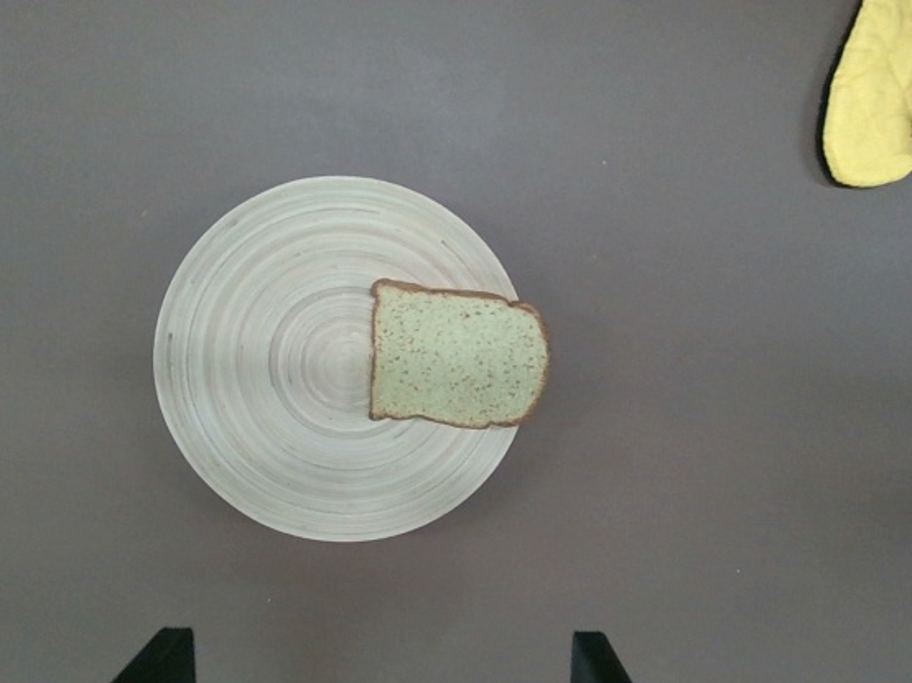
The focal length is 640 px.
the bread @ column 460, row 361 width (metres) = 0.140
lens-to-plate distance (metres) = 0.528
